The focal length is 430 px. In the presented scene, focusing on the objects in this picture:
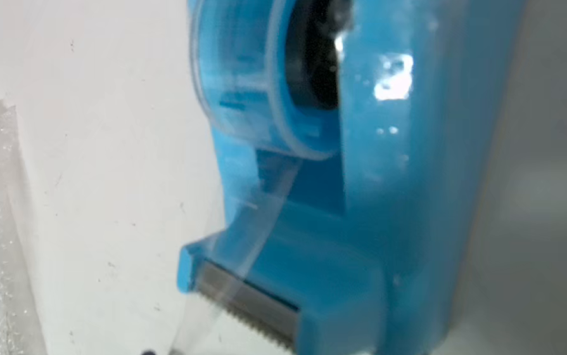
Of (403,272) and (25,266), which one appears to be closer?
(403,272)

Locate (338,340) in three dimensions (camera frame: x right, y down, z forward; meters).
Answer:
(0.008, 0.026, 0.084)

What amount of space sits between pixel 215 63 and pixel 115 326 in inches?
5.55

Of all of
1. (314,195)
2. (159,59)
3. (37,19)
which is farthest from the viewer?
(37,19)

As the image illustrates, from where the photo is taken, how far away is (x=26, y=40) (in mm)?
230

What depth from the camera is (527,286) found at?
102 mm

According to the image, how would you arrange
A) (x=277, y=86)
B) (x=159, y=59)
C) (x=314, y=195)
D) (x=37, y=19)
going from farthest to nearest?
(x=37, y=19) > (x=159, y=59) > (x=314, y=195) > (x=277, y=86)

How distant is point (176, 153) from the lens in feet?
0.510

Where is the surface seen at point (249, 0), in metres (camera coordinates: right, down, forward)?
(-0.006, -0.030, 0.075)

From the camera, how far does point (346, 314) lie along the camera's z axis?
0.085m

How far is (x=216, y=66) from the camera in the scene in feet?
0.269

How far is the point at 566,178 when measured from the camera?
0.097 meters

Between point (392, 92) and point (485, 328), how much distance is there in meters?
0.055

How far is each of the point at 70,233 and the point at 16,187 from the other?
7.2cm

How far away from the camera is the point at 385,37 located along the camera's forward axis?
0.073 m

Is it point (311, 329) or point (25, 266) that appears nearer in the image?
point (311, 329)

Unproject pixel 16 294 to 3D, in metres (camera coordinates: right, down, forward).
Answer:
(-0.157, 0.067, 0.230)

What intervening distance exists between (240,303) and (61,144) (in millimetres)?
161

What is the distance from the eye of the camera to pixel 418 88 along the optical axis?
2.97 inches

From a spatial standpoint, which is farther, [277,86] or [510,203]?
[510,203]

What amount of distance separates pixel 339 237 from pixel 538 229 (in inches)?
1.43

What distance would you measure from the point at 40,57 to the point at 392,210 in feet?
0.711

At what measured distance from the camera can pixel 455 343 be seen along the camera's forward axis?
11.0 centimetres
